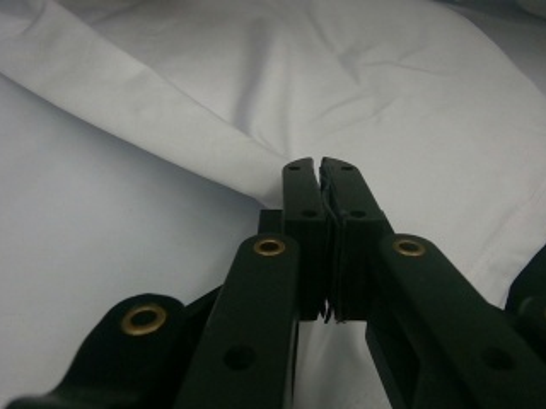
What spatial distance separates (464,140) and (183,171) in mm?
122

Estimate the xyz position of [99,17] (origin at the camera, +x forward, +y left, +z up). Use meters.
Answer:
(0.194, 0.089, 0.096)

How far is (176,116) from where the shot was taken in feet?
0.45

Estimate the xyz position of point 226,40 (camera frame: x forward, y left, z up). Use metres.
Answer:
(0.189, 0.024, 0.084)

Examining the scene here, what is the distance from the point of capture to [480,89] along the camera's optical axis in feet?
0.60

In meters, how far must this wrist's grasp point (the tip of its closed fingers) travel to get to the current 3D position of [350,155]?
0.05

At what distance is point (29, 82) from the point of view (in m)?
0.15

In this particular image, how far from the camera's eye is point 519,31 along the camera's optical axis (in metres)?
0.21

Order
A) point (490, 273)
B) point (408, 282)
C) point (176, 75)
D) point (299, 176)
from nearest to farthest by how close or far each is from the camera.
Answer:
point (408, 282) < point (299, 176) < point (490, 273) < point (176, 75)

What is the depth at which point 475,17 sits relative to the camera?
22.0 cm

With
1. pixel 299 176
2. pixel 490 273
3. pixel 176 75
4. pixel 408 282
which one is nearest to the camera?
pixel 408 282

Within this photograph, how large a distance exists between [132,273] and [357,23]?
6.97 inches

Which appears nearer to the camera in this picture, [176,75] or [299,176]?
[299,176]

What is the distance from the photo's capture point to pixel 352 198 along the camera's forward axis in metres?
0.09

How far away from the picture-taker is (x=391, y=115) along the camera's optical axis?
0.547ft

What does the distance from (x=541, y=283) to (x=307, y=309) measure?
20.4 cm

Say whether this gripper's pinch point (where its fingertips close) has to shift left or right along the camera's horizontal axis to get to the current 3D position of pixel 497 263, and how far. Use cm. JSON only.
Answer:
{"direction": "right", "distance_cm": 6.6}

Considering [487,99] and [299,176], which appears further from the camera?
[487,99]

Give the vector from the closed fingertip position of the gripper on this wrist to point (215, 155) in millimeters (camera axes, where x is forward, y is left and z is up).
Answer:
(20, 35, 19)

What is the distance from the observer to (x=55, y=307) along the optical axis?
112 millimetres

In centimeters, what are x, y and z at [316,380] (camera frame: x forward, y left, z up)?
(10.4, -1.2, -5.0)

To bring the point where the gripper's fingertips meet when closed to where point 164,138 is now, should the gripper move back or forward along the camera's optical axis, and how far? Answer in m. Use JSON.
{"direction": "forward", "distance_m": 0.023}

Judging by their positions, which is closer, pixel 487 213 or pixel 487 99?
pixel 487 213

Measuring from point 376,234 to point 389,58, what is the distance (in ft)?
0.46

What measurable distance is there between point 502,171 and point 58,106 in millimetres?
183

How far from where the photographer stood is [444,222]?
137mm
